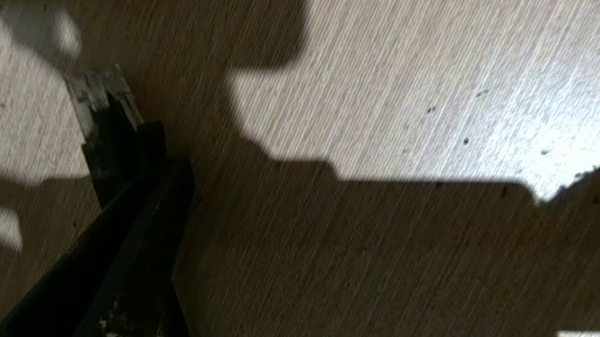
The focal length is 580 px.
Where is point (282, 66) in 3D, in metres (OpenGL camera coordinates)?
(-0.003, 0.022, -0.130)

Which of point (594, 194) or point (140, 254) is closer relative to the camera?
point (140, 254)

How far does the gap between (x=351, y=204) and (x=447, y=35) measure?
4.2 centimetres

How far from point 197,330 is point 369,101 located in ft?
0.225

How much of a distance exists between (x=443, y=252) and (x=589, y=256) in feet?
0.109

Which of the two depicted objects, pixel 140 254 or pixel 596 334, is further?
pixel 596 334

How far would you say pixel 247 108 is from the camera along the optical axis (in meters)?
0.133

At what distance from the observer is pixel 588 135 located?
12.1 centimetres

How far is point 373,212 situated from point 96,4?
76 mm

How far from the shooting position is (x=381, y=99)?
127 millimetres

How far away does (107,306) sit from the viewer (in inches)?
3.30

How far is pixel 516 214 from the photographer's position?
0.126 metres

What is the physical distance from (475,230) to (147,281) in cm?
7.1

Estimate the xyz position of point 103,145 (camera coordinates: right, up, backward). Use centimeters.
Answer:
(-4.2, 0.5, -13.1)

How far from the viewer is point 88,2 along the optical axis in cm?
13.7

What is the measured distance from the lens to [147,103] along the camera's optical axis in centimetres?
13.8

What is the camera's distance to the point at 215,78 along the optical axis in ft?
0.439

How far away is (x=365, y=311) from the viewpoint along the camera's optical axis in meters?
0.133

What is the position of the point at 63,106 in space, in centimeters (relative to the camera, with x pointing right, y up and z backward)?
(-5.3, 1.4, -14.0)

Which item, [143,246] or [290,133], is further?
[290,133]

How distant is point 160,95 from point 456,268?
0.078 metres
